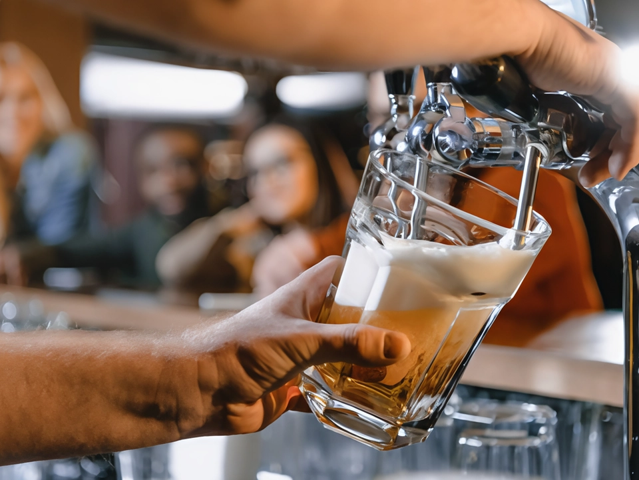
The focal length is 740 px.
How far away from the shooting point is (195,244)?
2579 mm

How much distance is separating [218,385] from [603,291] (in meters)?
2.46

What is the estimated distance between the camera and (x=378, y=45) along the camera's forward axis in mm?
243

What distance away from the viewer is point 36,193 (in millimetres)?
3334

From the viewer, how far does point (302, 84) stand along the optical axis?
4.13m

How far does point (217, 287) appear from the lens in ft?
7.64

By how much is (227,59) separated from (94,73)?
4161 millimetres

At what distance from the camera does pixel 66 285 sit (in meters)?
2.13

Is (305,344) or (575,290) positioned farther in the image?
(575,290)

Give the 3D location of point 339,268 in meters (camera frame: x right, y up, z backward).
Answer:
(0.01, -0.01, -0.39)

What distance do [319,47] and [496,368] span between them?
62cm

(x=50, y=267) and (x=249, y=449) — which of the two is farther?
(x=50, y=267)

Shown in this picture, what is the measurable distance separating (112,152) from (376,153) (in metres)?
4.11

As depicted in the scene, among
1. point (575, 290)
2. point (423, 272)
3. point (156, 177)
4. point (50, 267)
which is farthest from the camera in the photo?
point (156, 177)

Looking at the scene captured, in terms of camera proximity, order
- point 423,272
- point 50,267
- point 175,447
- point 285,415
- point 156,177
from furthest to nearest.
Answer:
1. point 156,177
2. point 50,267
3. point 285,415
4. point 175,447
5. point 423,272

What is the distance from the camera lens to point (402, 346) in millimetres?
329

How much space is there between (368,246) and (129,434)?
0.22 meters

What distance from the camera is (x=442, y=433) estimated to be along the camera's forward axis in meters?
0.65

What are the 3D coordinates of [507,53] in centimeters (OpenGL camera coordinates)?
(8, 8, -32)

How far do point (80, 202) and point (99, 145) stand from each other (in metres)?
1.11

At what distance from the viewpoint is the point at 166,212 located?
3207mm

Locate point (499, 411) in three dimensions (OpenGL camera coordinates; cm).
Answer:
(16, -15, -66)
